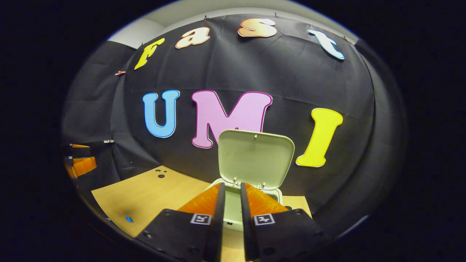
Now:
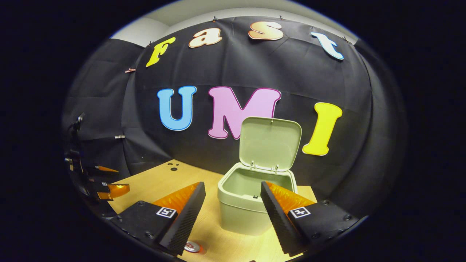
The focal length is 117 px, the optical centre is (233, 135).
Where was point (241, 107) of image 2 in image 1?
[227, 114]
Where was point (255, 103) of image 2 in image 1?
[242, 109]
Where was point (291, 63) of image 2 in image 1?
[285, 62]
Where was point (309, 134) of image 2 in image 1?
[305, 144]
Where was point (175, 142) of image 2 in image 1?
[162, 148]
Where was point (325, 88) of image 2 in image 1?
[324, 92]
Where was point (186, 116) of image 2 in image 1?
[170, 123]
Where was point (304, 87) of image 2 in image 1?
[300, 91]
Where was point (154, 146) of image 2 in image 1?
[142, 151]
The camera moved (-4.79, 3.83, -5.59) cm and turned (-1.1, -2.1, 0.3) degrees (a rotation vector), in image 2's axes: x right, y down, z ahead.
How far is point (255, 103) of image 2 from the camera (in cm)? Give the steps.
Same point in image 1: (242, 109)
Lens distortion: too large to triangulate
Depth by eye ≈ 49.8 cm
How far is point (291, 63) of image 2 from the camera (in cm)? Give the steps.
Same point in image 1: (285, 62)
Lens distortion: too large to triangulate
Depth by eye ≈ 38.8 cm
